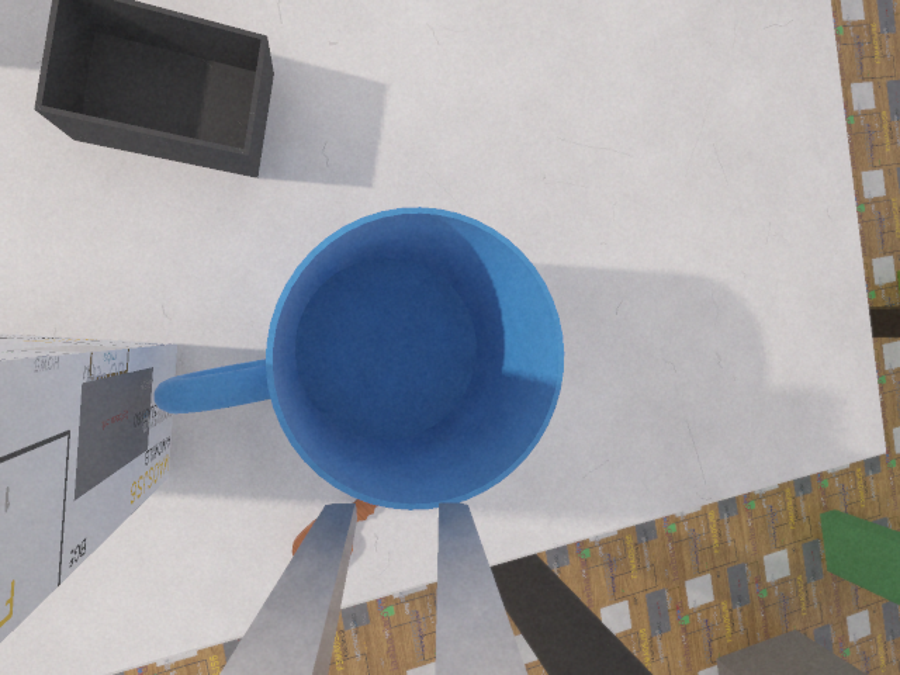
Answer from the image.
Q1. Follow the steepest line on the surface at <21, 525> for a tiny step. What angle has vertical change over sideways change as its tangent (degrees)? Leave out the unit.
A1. 90

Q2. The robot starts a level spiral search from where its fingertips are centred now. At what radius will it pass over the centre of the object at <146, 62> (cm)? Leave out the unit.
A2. 14.1

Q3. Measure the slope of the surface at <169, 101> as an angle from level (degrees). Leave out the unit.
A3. 0

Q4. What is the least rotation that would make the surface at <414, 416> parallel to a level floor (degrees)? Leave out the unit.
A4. 0

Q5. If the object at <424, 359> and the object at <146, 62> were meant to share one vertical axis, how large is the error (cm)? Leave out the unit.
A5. 12.3

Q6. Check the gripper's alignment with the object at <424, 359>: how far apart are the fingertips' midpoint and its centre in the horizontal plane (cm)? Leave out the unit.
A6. 3.2

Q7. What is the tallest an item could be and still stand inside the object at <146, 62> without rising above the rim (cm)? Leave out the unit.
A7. 2.7

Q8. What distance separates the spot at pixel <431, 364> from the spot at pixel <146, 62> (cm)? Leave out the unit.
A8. 15.8

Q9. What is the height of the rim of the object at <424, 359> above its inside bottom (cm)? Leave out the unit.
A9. 7.7

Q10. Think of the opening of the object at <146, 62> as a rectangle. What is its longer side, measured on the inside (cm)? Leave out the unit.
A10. 6.1

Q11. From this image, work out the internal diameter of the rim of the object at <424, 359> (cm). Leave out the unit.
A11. 8.0

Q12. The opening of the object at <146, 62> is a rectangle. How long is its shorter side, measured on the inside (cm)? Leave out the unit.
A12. 3.9

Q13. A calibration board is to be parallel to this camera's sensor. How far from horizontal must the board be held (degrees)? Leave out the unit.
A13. 14

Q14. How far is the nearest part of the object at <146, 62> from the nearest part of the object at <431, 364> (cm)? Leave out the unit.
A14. 4.5

